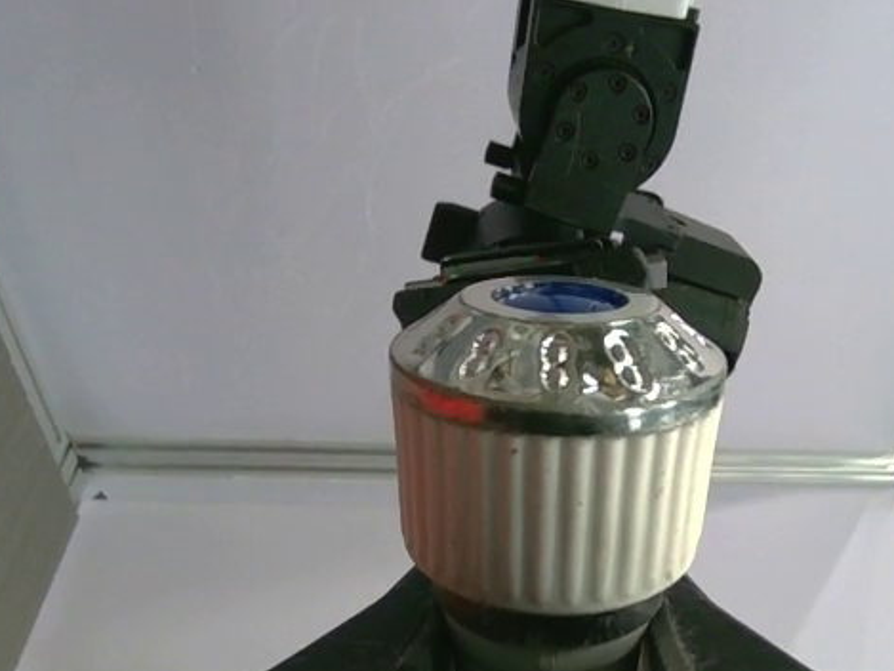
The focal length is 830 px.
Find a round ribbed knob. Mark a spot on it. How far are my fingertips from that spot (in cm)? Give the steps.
Where the fingertips would meet: at (543, 535), depth ≈ 14.9 cm
Round ribbed knob: at (555, 376), depth ≈ 9.0 cm
Forward = object depth - fingertip depth = 9.0 - 14.9 = -5.9 cm
Right of the fingertips ≈ 0.3 cm
Down from the fingertips ≈ -2.4 cm
Total distance = sqrt(forward^2 + right^2 + down^2) = sqrt((-5.9)^2 + 0.3^2 + (-2.4)^2) = 6.4 cm
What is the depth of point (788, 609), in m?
0.86
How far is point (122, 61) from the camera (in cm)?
62.2
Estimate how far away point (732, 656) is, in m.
0.08
